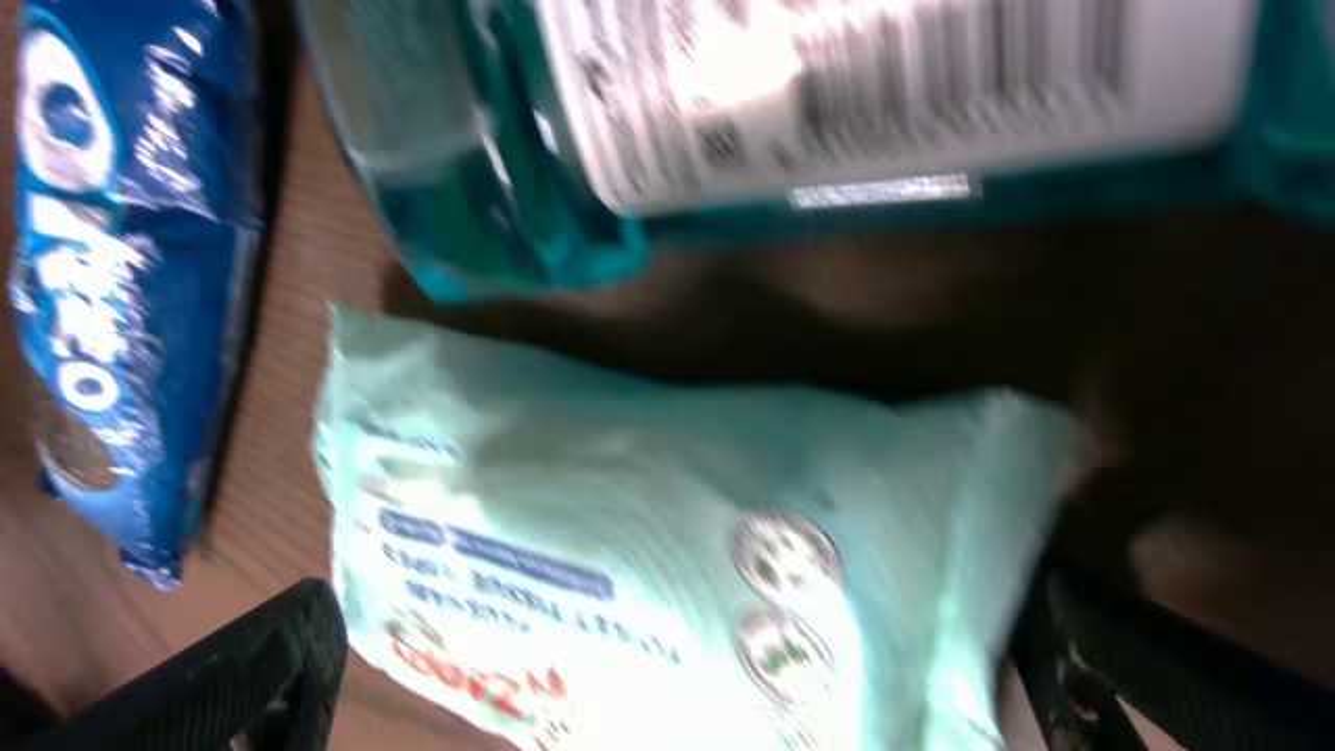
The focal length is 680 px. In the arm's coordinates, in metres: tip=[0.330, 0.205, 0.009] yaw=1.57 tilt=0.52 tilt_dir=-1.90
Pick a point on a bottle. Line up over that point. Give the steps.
Bottle: at (572, 132)
Spot straight below the gripper: (666, 614)
Gap right in the picture: about -0.004 m
Gap up in the picture: about 0.064 m
Picture right, in the arm's axes = (cos(yaw), sin(yaw)) = (cos(1.57), sin(1.57)) = (0.001, 1.000)
Picture up, in the arm's axes = (-sin(yaw), cos(yaw)) = (-1.000, 0.001)
Move = gap right * picture right + gap up * picture up = -0.004 * (0.001, 1.000) + 0.064 * (-1.000, 0.001) = (-0.064, -0.004) m
Goal = tip + move = (0.330, 0.205) + (-0.064, -0.004) = (0.266, 0.201) m
Length of the move = sqrt((-0.064)^2 + (-0.004)^2) = 0.064 m
Lined up already (within 0.02 m)? 0.064 >= 0.02, so no
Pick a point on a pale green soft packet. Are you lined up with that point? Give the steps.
Pale green soft packet: at (660, 566)
Spot straight below the gripper: (666, 614)
Gap right in the picture: about -0.001 m
Gap up in the picture: about 0.007 m
Picture right, in the arm's axes = (cos(yaw), sin(yaw)) = (cos(1.57), sin(1.57)) = (0.001, 1.000)
Picture up, in the arm's axes = (-sin(yaw), cos(yaw)) = (-1.000, 0.001)
Move = gap right * picture right + gap up * picture up = -0.001 * (0.001, 1.000) + 0.007 * (-1.000, 0.001) = (-0.007, -0.001) m
Goal = tip + move = (0.330, 0.205) + (-0.007, -0.001) = (0.323, 0.204) m
Length of the move = sqrt((-0.007)^2 + (-0.001)^2) = 0.007 m
Lined up (within 0.02 m)? 0.007 < 0.02, so yes
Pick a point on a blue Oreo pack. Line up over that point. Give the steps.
Blue Oreo pack: at (136, 113)
Spot straight below the gripper: (666, 614)
Gap right in the picture: about -0.113 m
Gap up in the picture: about 0.073 m
Picture right, in the arm's axes = (cos(yaw), sin(yaw)) = (cos(1.57), sin(1.57)) = (0.001, 1.000)
Picture up, in the arm's axes = (-sin(yaw), cos(yaw)) = (-1.000, 0.001)
Move = gap right * picture right + gap up * picture up = -0.113 * (0.001, 1.000) + 0.073 * (-1.000, 0.001) = (-0.073, -0.113) m
Goal = tip + move = (0.330, 0.205) + (-0.073, -0.113) = (0.257, 0.092) m
Length of the move = sqrt((-0.073)^2 + (-0.113)^2) = 0.135 m
Lined up already (within 0.02 m)? 0.135 >= 0.02, so no
